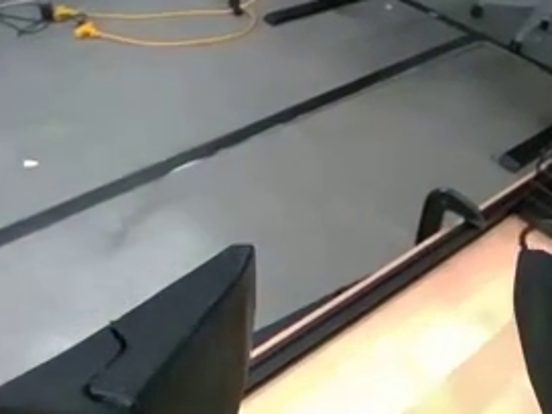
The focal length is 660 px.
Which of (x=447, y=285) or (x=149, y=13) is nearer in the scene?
(x=447, y=285)

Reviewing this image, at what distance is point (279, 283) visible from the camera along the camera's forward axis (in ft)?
5.999

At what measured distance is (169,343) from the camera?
2.85 inches

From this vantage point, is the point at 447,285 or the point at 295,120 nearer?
the point at 447,285

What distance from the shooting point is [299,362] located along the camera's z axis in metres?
0.638

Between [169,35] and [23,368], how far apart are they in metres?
1.713

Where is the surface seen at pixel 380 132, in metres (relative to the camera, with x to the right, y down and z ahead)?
(0.387, -0.274, 2.387)

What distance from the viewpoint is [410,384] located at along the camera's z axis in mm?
623

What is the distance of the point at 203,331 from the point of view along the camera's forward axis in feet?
0.255

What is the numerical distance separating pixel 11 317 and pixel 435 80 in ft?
6.063

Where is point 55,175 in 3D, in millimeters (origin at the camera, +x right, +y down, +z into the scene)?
(-696, -104, 2139)

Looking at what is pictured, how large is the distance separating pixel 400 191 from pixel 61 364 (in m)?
2.113

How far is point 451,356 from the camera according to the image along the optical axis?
648mm

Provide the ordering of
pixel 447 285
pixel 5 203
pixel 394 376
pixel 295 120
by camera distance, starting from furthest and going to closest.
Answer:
1. pixel 295 120
2. pixel 5 203
3. pixel 447 285
4. pixel 394 376

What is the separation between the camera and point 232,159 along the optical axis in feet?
7.341

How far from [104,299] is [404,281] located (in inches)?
48.07

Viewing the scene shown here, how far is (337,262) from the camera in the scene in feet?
6.193

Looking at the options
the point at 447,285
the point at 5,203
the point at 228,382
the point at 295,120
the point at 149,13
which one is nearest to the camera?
the point at 228,382

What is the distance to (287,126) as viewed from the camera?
2398 millimetres

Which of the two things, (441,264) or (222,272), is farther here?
(441,264)

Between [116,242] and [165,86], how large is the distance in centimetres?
85.8

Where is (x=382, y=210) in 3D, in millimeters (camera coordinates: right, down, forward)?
(340, 8, 2071)

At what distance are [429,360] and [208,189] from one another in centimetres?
152.6
